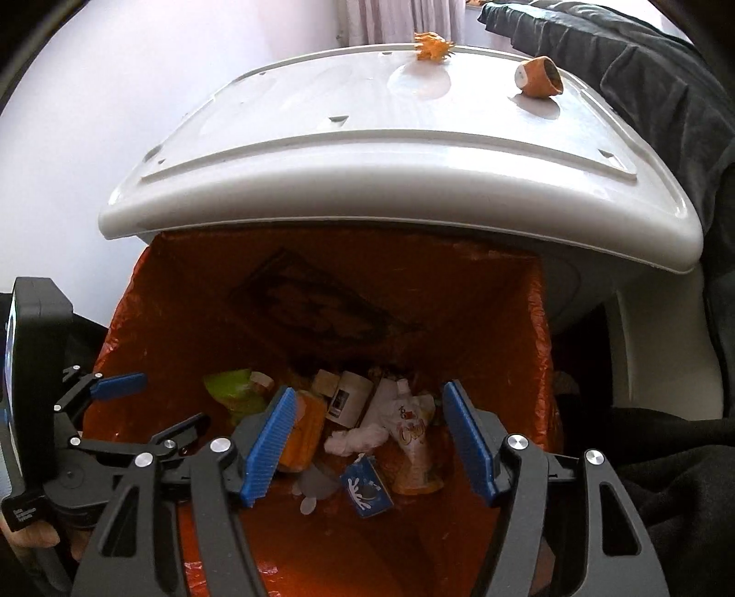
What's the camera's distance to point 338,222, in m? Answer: 0.180
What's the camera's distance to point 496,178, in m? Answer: 0.124
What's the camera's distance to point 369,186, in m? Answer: 0.138
